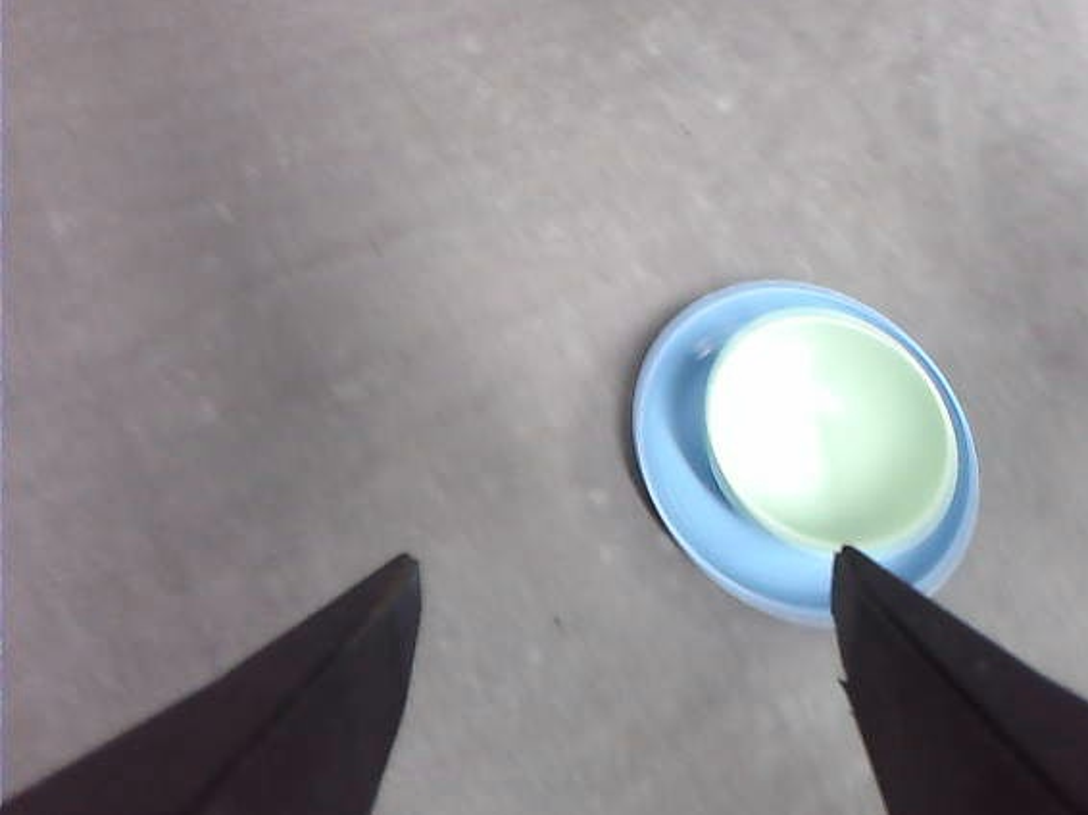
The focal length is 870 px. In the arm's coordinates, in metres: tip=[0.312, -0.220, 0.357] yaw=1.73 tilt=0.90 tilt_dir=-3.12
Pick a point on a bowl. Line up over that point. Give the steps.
Bowl: pixel (831, 429)
Where the gripper would land: (514, 790)
Gap right in the picture ≈ 0.176 m
Gap up in the picture ≈ 0.193 m
Picture right, in the arm's axes = (cos(yaw), sin(yaw)) = (cos(1.73), sin(1.73)) = (-0.159, 0.987)
Picture up, in the arm's axes = (-sin(yaw), cos(yaw)) = (-0.987, -0.159)
Move = gap right × picture right + gap up × picture up = 0.176 × (-0.159, 0.987) + 0.193 × (-0.987, -0.159) = (-0.218, 0.143) m
Target = tip + move = (0.312, -0.220) + (-0.218, 0.143) = (0.094, -0.077) m
Length of the move = √((-0.218)² + 0.143²) = 0.261 m
Lined up before moving (within 0.02 m)? 0.261 ≥ 0.02, so no
